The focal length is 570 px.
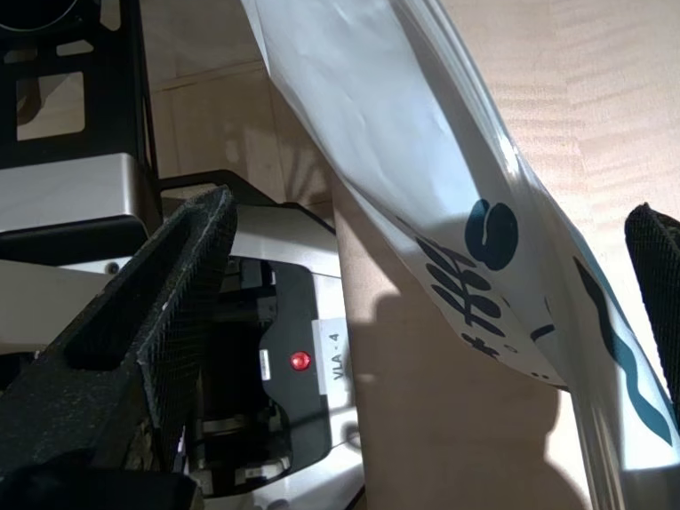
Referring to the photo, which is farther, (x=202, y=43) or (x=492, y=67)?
(x=202, y=43)

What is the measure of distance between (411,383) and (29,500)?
23.5 cm

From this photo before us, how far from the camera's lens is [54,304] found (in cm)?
33.3

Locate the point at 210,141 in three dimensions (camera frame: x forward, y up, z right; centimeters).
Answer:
(116.0, 22.7, -25.7)

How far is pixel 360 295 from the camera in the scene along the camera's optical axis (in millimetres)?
297

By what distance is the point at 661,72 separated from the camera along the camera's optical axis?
0.923ft

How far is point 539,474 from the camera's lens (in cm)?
26.5

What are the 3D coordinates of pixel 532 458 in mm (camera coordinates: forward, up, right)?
(267, -95, 90)

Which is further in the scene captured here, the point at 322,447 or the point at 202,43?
the point at 202,43

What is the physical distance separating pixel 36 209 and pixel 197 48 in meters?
0.843

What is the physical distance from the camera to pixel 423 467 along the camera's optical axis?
27.7cm

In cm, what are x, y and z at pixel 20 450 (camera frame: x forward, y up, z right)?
(6.6, -2.1, -3.5)

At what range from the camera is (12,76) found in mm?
500

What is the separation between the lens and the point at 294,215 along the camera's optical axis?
2.793 ft

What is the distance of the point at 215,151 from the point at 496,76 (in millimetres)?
926

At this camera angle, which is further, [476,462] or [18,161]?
[18,161]

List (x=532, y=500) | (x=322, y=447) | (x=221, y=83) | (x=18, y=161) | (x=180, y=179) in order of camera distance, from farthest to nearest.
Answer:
(x=221, y=83) → (x=180, y=179) → (x=322, y=447) → (x=18, y=161) → (x=532, y=500)

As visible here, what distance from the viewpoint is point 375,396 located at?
28.8 centimetres

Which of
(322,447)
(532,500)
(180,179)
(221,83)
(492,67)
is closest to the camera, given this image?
(532,500)

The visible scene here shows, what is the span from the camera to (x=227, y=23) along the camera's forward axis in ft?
3.950

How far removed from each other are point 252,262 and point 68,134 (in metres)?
0.401

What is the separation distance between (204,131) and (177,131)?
0.059 meters

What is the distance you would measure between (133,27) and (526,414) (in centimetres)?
44.7
